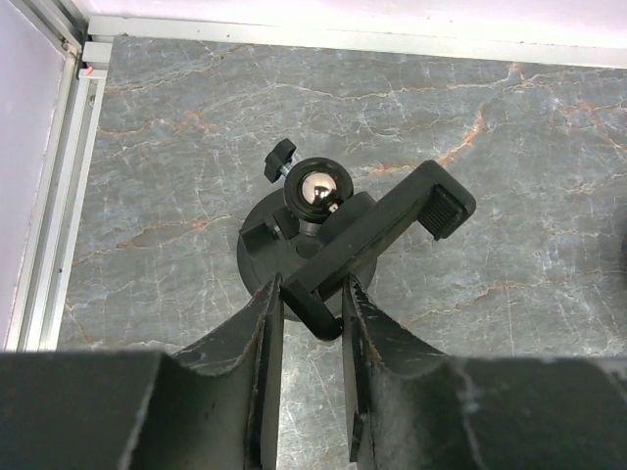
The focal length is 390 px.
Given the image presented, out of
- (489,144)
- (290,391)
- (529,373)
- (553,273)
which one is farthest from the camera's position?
(489,144)

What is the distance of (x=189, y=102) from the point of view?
34.4 centimetres

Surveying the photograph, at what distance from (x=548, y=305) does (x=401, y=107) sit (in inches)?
8.28

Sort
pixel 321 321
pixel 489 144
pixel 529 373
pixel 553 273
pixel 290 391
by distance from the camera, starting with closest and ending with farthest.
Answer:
pixel 529 373
pixel 321 321
pixel 290 391
pixel 553 273
pixel 489 144

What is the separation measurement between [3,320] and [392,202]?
0.332 m

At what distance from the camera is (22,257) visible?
0.316m

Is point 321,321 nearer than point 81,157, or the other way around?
point 321,321

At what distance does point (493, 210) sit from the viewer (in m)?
0.328

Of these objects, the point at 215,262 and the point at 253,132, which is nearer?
the point at 215,262

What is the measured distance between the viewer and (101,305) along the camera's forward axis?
1.012ft

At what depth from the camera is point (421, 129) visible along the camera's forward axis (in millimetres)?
341

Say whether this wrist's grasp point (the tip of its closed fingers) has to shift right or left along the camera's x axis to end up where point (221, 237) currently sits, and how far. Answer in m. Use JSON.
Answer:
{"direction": "left", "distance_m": 0.079}

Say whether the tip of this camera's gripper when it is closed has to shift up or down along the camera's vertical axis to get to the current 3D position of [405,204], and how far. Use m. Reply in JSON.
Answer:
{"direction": "up", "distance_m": 0.030}

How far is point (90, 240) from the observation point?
0.319 meters

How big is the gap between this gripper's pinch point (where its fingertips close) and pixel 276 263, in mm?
150

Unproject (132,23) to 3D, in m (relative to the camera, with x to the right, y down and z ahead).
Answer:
(-0.179, -0.204, 0.364)

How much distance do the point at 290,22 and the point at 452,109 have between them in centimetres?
17.2

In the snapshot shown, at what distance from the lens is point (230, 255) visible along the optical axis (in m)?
0.318

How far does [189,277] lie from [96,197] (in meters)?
0.109

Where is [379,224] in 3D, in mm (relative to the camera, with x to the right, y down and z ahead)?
(20, -4, 129)

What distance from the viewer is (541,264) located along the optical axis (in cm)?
31.9

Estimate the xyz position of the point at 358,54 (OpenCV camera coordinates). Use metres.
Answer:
(0.036, -0.169, 0.355)

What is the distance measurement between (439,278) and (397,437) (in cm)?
27.5

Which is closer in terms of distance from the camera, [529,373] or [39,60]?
[529,373]

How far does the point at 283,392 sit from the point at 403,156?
22.0 cm

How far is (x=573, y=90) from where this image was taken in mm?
351

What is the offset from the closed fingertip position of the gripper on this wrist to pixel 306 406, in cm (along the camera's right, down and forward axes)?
(-0.8, 11.3, 14.6)
